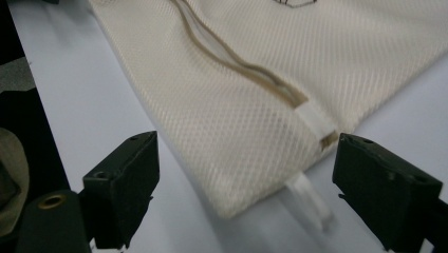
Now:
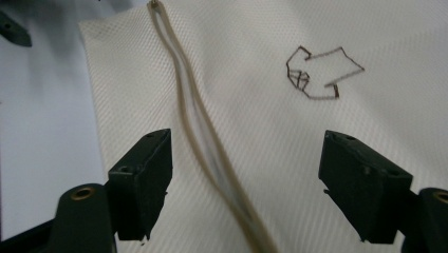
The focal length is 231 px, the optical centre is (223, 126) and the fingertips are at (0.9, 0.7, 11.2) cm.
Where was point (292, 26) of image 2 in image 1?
out of view
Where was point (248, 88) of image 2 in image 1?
[240, 9]
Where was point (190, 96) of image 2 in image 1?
[193, 22]
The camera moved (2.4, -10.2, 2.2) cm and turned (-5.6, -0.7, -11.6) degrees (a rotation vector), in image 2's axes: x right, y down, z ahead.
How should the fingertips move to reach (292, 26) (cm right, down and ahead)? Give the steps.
Match in image 1: out of view, so can't triangulate
Estimated depth ≈ 23.0 cm
Right of the camera = (x − centre x) × depth ÷ focal length = (292 − 223) × 23.0 ÷ 231 = 6.9 cm
Down from the camera = (y − centre y) × depth ÷ focal length = (26 − 126) × 23.0 ÷ 231 = -10.0 cm
Offset = (right, down, depth) − fingertips = (6.9, -10.0, 23.0) − (0.9, 0.7, 11.2) = (6.0, -10.7, 11.8) cm
Between the fingers? no
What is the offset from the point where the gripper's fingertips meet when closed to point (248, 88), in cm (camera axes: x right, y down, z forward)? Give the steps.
Match in image 1: (240, 9)
Lens distortion: small
Without the rotation = (240, 9) rotated by (5.6, 0.7, 11.6) degrees = (271, -14)
Disparity in y = -14 − 88 = -102 px
Pixels from centre = -14 − 126 = -140 px
Depth = (focal length × move down − pixels from centre × move ahead) ÷ disparity = (231 × (-10.2) − (-140) × 2.2) ÷ (-102) = (-2356.2 − (-308)) ÷ (-102) = -2048.2 ÷ (-102) = 20.1 cm
Right of the camera = (x − centre x) × depth ÷ focal length = (248 − 223) × 20.1 ÷ 231 = 2.2 cm
Down from the camera = (y − centre y) × depth ÷ focal length = (88 − 126) × 20.1 ÷ 231 = -3.3 cm
Offset = (right, down, depth) − fingertips = (2.2, -3.3, 20.1) − (0.9, 0.7, 11.2) = (1.3, -4.0, 8.9) cm
Between the fingers? no
